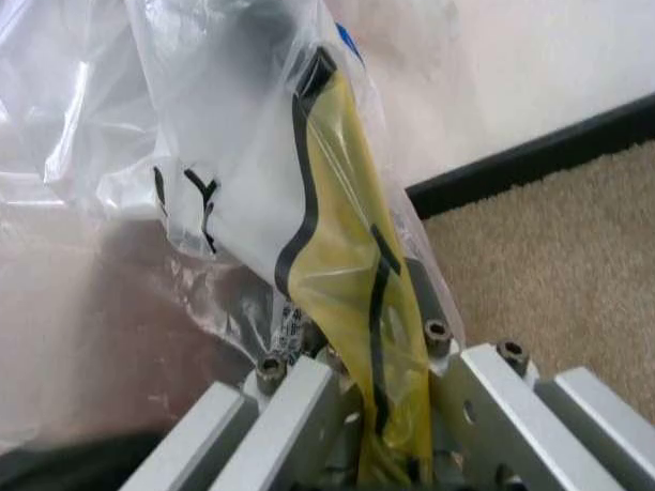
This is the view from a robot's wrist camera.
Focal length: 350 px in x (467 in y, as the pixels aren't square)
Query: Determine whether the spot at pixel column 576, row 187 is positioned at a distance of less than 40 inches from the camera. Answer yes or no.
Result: yes
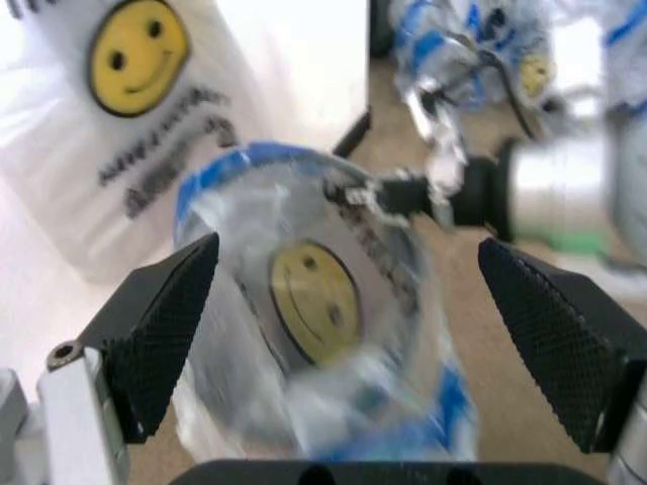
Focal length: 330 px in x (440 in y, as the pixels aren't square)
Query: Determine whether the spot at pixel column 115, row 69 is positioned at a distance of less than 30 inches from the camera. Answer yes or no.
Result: yes
